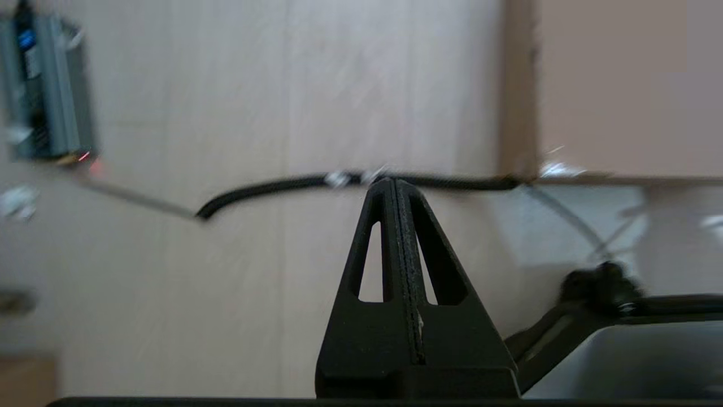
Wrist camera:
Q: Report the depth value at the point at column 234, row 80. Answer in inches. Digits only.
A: 25.5
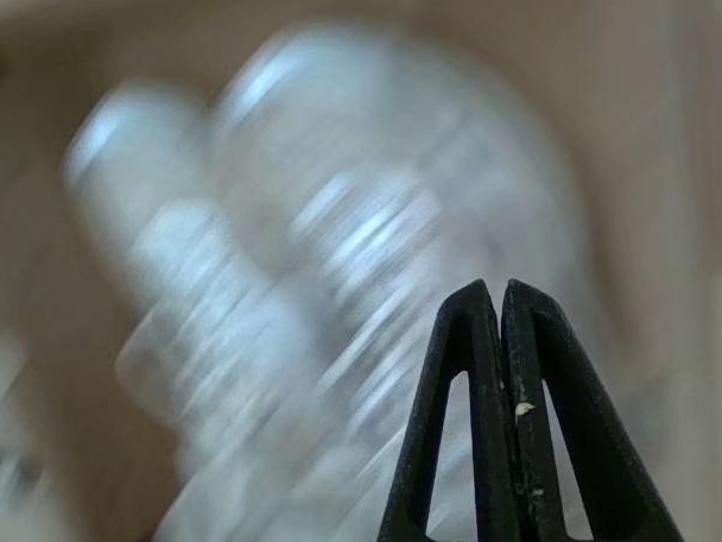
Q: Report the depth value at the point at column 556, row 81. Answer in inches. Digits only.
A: 11.6
